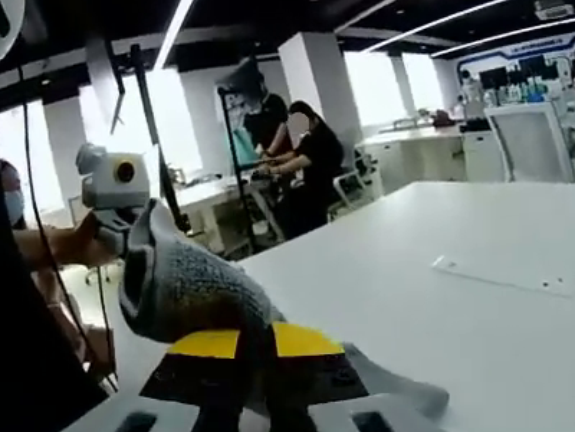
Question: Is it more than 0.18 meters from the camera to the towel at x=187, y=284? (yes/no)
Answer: no

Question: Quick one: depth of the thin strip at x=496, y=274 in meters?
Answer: 0.44

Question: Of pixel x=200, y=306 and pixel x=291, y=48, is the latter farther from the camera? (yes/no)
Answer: yes

